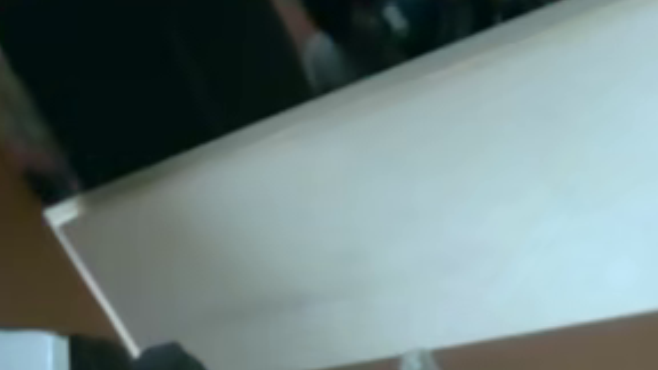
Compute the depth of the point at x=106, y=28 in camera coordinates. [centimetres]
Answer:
Approximately 126.5 centimetres.
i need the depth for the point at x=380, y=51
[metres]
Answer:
Roughly 1.031 metres.
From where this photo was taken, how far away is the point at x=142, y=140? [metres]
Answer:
That's 1.305 metres.
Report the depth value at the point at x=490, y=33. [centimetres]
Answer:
Looks like 87.9 centimetres.
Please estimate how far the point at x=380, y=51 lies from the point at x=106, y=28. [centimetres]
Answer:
Roughly 48.3 centimetres in a straight line.
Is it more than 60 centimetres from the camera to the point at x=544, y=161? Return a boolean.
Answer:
true
